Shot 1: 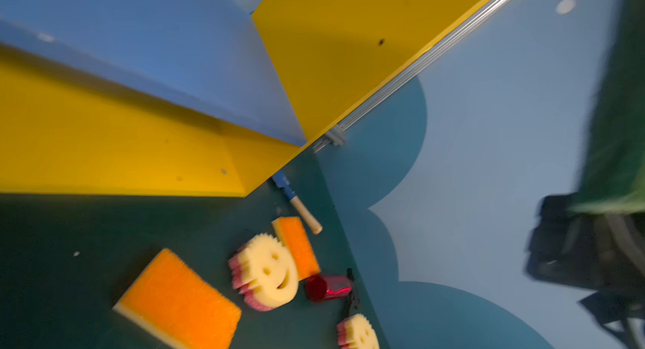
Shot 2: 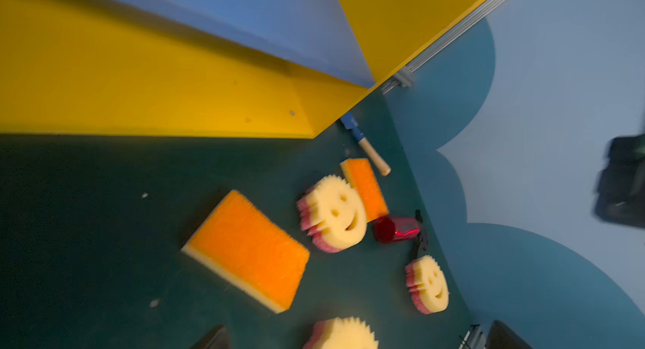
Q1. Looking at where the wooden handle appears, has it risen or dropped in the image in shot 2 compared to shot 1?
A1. risen

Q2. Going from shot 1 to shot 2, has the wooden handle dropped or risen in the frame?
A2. risen

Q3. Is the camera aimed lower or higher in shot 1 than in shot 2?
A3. higher

